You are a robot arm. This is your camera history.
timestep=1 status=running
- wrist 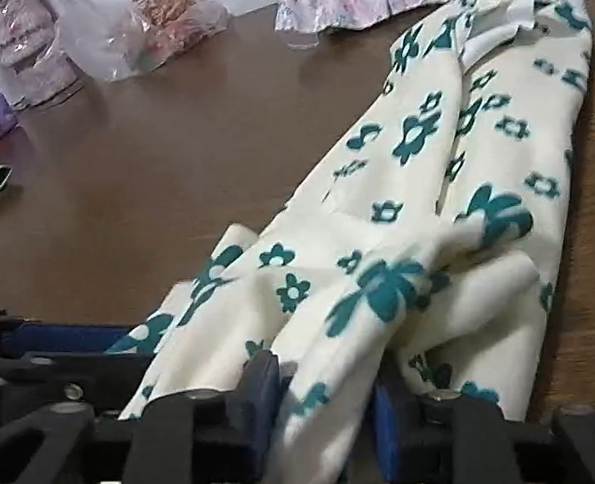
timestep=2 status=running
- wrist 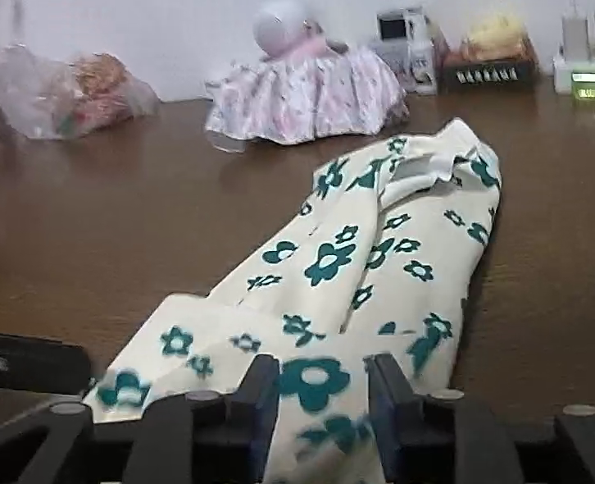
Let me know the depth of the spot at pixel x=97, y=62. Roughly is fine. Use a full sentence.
The photo places the spot at pixel x=97, y=62 at a depth of 33 in.

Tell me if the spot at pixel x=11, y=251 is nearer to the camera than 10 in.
No.

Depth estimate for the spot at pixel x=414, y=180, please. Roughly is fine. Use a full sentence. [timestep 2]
Measured from the camera, the spot at pixel x=414, y=180 is 14 in away.

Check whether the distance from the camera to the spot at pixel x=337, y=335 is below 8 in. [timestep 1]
Yes.

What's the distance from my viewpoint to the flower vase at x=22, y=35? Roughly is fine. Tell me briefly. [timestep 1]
The depth at the flower vase at x=22, y=35 is 41 in.

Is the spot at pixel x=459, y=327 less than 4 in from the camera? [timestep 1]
No.

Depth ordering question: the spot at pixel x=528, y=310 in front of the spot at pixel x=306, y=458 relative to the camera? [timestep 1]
No.

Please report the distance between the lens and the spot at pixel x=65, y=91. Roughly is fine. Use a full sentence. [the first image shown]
Seen from the camera, the spot at pixel x=65, y=91 lies at a depth of 42 in.

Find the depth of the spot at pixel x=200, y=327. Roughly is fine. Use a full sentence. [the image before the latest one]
In camera coordinates, the spot at pixel x=200, y=327 has a depth of 6 in.

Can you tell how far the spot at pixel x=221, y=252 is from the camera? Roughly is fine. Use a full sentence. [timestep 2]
The distance between the camera and the spot at pixel x=221, y=252 comes out to 16 in.

